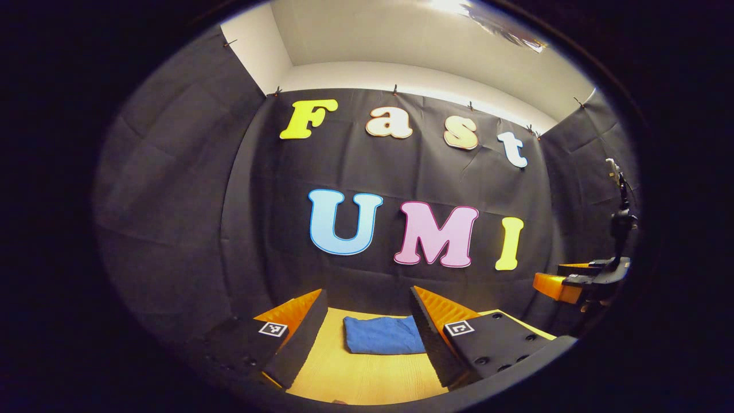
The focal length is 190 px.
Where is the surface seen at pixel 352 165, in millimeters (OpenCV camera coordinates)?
(-63, -242, 811)

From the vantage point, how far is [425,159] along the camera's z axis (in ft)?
2.600

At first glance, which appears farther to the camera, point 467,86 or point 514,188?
point 467,86

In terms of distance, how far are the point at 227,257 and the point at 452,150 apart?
4.201ft

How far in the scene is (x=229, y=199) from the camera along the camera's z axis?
740 millimetres

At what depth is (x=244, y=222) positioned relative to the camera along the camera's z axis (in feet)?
2.574

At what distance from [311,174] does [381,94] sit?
0.657 m

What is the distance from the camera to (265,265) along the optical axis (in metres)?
0.805

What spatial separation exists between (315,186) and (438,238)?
2.010 ft

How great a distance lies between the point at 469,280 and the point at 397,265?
0.366m

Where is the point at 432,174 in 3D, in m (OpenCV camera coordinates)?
(0.303, -0.198, 0.786)

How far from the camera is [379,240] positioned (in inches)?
30.68

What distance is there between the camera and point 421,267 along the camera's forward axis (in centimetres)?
74.2

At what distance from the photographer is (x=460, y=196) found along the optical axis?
2.494 feet

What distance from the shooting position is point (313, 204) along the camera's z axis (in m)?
0.805

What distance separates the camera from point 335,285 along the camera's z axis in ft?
2.547

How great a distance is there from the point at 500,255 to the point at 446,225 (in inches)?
14.39

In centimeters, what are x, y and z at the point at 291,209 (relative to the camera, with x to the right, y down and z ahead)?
(-35.6, -1.3, 80.9)

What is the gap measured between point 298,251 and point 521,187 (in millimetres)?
1216
